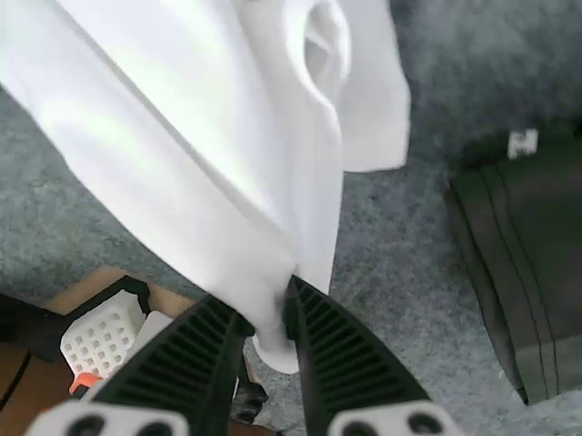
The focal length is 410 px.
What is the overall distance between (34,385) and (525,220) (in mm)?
313

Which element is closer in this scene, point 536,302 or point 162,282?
point 536,302

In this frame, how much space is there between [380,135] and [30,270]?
213 millimetres

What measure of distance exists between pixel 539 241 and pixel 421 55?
0.095 metres

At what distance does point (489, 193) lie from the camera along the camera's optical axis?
0.168 metres

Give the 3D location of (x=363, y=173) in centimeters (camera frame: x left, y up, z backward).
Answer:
(-3.0, 2.1, -19.4)

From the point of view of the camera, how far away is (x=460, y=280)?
220mm

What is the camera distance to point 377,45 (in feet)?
0.496

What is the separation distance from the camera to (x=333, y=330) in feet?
0.341

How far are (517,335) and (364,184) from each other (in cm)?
10.1

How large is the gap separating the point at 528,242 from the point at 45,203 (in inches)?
9.31

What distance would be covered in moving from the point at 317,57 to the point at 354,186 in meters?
0.068

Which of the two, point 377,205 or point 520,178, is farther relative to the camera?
point 377,205

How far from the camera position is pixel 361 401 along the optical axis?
0.082 meters

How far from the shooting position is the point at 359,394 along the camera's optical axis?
0.273 feet

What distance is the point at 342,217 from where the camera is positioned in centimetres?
20.6

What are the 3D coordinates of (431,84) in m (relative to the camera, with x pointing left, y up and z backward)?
(-0.055, 0.056, -0.172)

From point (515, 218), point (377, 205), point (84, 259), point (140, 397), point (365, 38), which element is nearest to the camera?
point (140, 397)

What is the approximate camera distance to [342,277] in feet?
0.737

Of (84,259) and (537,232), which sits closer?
(537,232)

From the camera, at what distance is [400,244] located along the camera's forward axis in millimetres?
212

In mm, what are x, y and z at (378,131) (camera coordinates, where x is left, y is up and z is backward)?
(-32, 36, -168)

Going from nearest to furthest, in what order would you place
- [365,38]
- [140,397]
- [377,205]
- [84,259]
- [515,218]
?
[140,397] → [365,38] → [515,218] → [377,205] → [84,259]
